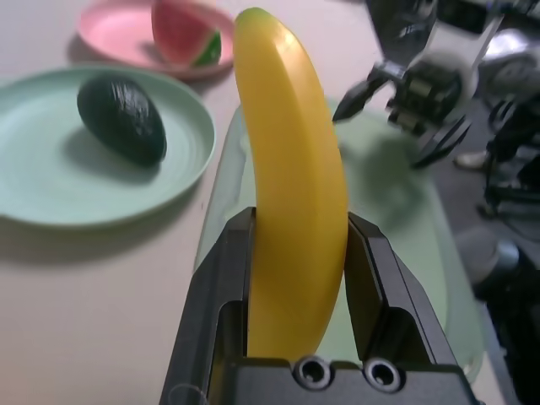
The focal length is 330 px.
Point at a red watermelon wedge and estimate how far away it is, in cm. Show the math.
Position in the image: (184, 38)
Edge pixels: (153, 33), (219, 33)
Size in the image = 219 - 153 = 66 px
Actual size ~ 7.4 cm
Distance = focal length * actual size / size in the image = 330 * 7.4 / 66 = 37.0 cm
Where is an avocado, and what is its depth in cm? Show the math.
Position in the image: (116, 111)
Edge pixels: (88, 82), (163, 157)
Size in the image = sqrt((163 - 88)**2 + (157 - 82)**2) = 106 px
Actual size ~ 8.2 cm
Distance = focal length * actual size / size in the image = 330 * 8.2 / 106 = 25.5 cm
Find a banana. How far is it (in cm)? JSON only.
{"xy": [300, 228], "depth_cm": 10.6}
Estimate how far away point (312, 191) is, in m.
0.10
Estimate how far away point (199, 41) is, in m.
0.36
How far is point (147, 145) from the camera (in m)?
0.27
